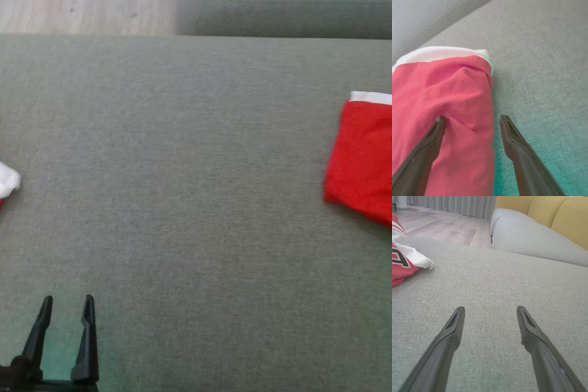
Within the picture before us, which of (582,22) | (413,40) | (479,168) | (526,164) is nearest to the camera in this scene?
(526,164)

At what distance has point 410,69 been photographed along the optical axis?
5.76 inches

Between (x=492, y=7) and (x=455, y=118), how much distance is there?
0.21 metres

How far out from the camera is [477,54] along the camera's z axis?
13.4 centimetres

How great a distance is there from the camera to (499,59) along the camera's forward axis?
16.8 centimetres

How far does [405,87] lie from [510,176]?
0.457ft

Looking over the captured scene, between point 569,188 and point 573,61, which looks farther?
point 573,61

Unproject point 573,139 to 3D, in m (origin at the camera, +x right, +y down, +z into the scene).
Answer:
(0.065, 0.033, 0.111)

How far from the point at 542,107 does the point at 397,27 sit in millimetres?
519

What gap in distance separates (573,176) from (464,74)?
11.5 cm

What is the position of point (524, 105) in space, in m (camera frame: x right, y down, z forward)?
(0.032, 0.007, 0.134)

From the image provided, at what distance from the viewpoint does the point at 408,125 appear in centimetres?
10.2

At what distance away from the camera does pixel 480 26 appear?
0.21 m

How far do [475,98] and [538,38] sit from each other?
108 millimetres

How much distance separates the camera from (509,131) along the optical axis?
8.9 centimetres

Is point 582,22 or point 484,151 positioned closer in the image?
point 484,151

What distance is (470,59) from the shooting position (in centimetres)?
12.7

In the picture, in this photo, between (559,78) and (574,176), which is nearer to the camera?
(574,176)

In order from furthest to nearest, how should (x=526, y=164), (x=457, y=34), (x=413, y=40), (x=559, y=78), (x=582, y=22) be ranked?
1. (x=413, y=40)
2. (x=457, y=34)
3. (x=582, y=22)
4. (x=559, y=78)
5. (x=526, y=164)

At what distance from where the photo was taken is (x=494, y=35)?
19.2cm

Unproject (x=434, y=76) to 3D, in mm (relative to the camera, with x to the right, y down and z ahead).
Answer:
(-55, -22, 130)

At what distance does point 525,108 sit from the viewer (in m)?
0.13

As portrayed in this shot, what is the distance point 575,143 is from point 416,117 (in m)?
0.13
